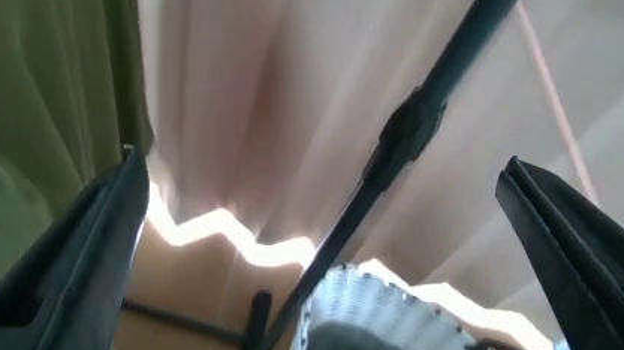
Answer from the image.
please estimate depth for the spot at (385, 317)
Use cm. 67.1 centimetres.
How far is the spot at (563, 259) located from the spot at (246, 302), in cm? 92.5 centimetres.
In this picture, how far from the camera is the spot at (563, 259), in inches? 5.2 inches.
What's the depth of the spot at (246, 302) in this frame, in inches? 39.4 inches.
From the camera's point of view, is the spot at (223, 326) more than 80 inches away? No.
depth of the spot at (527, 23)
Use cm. 59.6 centimetres.
